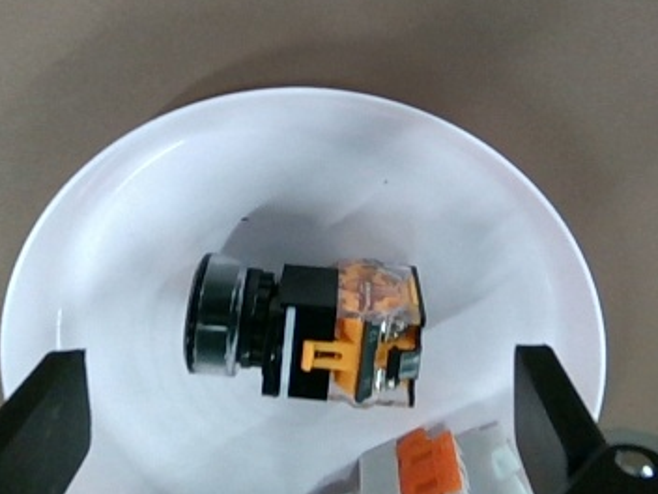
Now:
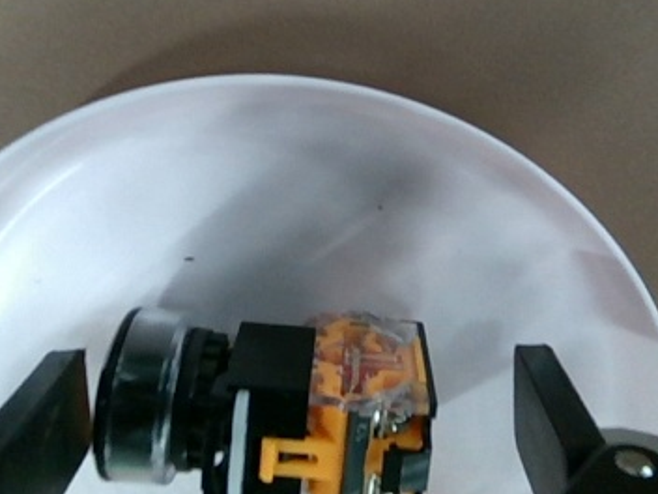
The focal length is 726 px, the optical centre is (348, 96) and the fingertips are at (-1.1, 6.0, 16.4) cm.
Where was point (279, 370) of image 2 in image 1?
[315, 294]
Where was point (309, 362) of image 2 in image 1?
[335, 290]
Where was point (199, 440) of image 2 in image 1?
[259, 343]
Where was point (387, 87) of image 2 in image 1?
[392, 94]
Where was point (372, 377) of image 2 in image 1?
[380, 300]
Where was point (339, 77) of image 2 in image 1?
[354, 88]
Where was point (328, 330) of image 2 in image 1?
[347, 270]
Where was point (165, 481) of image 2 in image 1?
[233, 374]
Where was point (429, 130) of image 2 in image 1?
[423, 127]
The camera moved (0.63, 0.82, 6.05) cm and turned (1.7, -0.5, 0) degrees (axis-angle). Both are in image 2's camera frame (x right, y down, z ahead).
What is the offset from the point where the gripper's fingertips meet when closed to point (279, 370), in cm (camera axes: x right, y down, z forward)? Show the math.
Same point in image 1: (315, 294)
Lens distortion: small
Corrected for the turn = (315, 294) rotated by (-1.7, 0.5, 0) degrees = (321, 317)
Shift in y = 317 - 370 = -53 px
Pixels from centre = 317 - 96 = 221 px
Depth = (focal length * move down - pixels from centre * move ahead) / shift = (726 * 0.82 - 221 * 6.05) / (-53) = (595.32 - 1337.05) / (-53) = -741.73 / (-53) = 14.0 cm
Right of the camera = (x - centre x) * depth / focal length = (279 - 348) * 14.0 / 726 = -1.3 cm
Down from the camera = (y - centre y) * depth / focal length = (370 - 96) * 14.0 / 726 = 5.3 cm
From the fingertips = (right, down, depth) - fingertips = (-1.3, 5.3, 14.0) - (-1.1, 6.0, 16.4) = (-0.2, -0.7, -2.4) cm
Between the fingers? yes
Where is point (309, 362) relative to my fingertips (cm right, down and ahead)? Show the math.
Same point in image 1: (335, 290)
Lens distortion: small
Corrected for the turn = (335, 290) rotated by (-1.7, 0.5, 0) degrees = (341, 313)
Shift in y = 313 - 362 = -49 px
Pixels from centre = 313 - 96 = 217 px
Depth = (focal length * move down - pixels from centre * move ahead) / shift = (726 * 0.82 - 217 * 6.05) / (-49) = (595.32 - 1312.85) / (-49) = -717.53 / (-49) = 14.6 cm
Right of the camera = (x - centre x) * depth / focal length = (309 - 348) * 14.6 / 726 = -0.8 cm
Down from the camera = (y - centre y) * depth / focal length = (362 - 96) * 14.6 / 726 = 5.3 cm
From the fingertips = (right, down, depth) - fingertips = (-0.8, 5.3, 14.6) - (-1.1, 6.0, 16.4) = (0.3, -0.7, -1.8) cm
Between the fingers? yes
